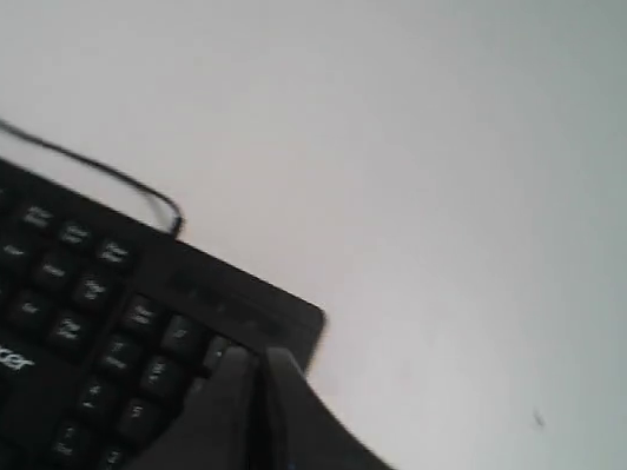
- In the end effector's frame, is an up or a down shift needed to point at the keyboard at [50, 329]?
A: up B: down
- B: down
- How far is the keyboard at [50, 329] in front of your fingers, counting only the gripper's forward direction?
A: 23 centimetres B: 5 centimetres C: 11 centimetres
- C: 11 centimetres
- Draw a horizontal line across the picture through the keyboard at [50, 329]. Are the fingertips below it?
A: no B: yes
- B: yes
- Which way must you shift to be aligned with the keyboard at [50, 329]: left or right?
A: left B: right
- A: left
